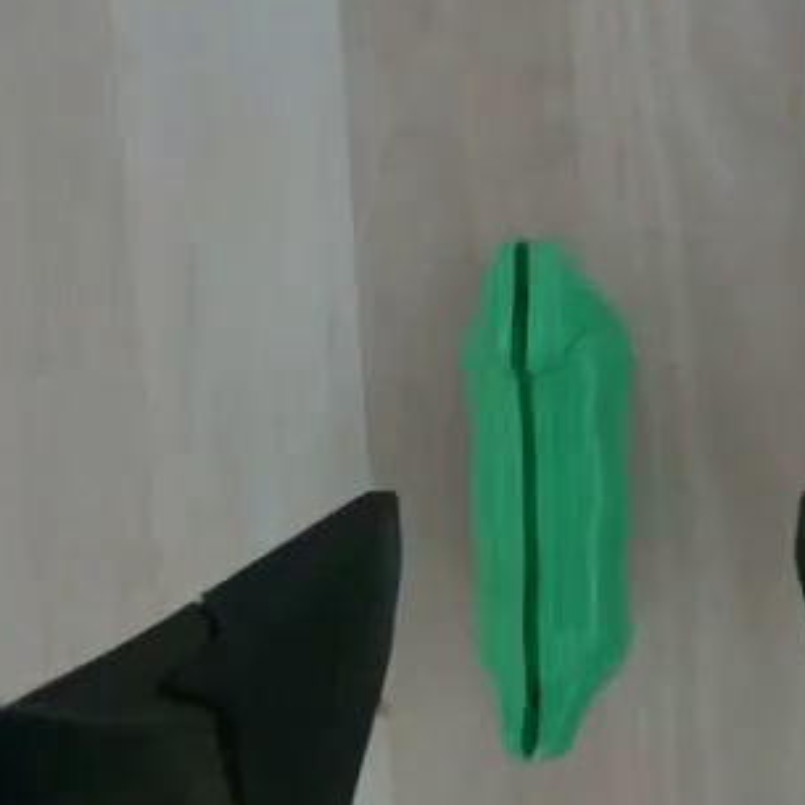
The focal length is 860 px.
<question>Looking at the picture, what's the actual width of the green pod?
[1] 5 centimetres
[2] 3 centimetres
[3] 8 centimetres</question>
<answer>[2]</answer>
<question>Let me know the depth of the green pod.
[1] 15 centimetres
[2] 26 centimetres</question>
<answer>[1]</answer>
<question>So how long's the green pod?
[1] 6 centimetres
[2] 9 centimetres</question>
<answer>[2]</answer>
